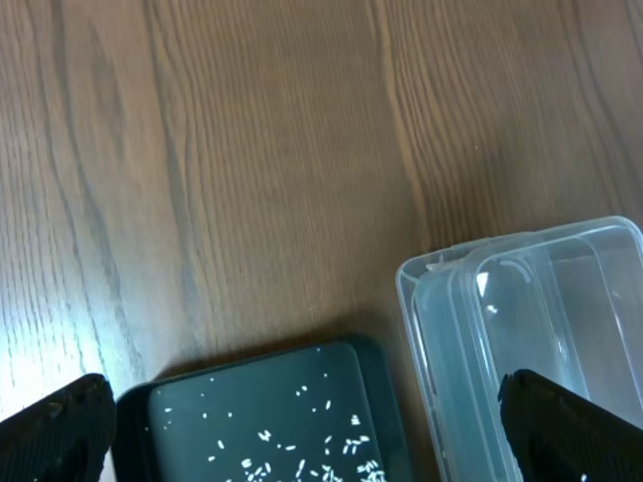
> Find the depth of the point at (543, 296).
It's about 38.7 cm away.
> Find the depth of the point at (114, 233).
It's about 31.9 cm away.
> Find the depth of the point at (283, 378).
It's about 32.8 cm away.
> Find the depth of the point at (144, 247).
It's about 32.2 cm away.
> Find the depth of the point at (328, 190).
It's about 36.1 cm away.
